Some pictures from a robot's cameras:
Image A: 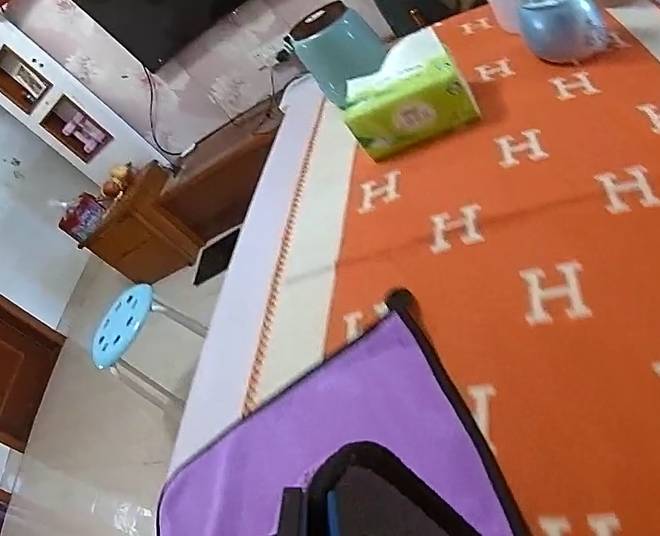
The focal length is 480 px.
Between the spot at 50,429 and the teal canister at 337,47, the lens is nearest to the teal canister at 337,47.
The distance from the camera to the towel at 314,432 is 33.4 centimetres.
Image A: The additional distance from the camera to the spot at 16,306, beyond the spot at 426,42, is 239.0 centimetres.
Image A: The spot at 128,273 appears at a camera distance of 257.0 centimetres.
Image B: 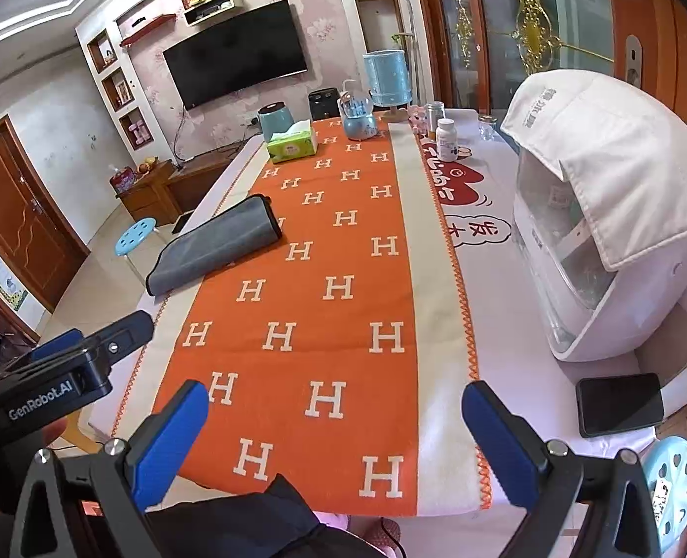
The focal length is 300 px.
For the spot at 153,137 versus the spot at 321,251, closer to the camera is the spot at 321,251.
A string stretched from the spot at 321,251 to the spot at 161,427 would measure 45.4 centimetres.
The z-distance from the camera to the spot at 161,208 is 230.6 centimetres.
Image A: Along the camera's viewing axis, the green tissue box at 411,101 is 47.5 centimetres out.
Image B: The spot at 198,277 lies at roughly 54.0 centimetres from the camera.
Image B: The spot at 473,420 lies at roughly 9.7 centimetres from the camera.
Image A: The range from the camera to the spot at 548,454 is 23.6 centimetres.
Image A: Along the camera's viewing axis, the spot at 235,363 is 45.0 centimetres out.
